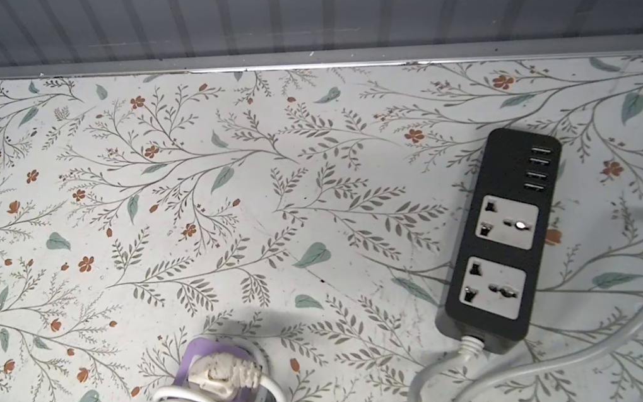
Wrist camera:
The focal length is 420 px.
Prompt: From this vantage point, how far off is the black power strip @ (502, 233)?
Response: About 34.5 cm.

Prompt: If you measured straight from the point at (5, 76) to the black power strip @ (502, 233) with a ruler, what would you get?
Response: About 60.5 cm.

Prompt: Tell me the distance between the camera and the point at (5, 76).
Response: About 50.8 cm.

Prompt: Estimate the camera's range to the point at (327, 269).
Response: About 36.2 cm.

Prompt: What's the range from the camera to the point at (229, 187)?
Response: About 40.6 cm.

